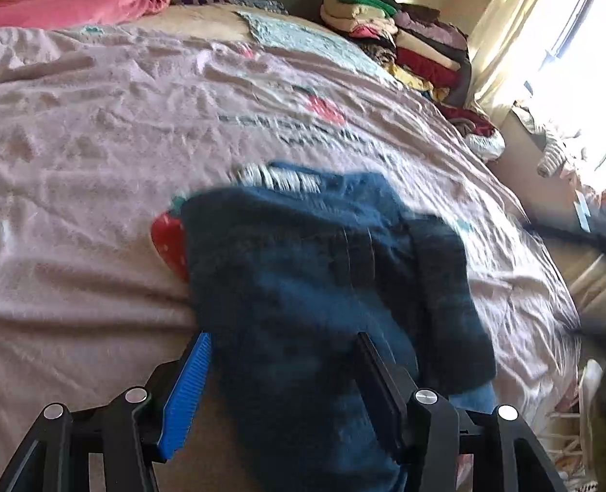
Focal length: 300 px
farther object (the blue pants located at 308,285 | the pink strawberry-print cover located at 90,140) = The pink strawberry-print cover
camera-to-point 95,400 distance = 97 millimeters
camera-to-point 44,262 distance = 119 millimeters
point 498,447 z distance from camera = 49 millimeters
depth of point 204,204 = 157 millimeters
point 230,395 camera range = 116 millimeters
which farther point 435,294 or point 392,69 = Point 392,69
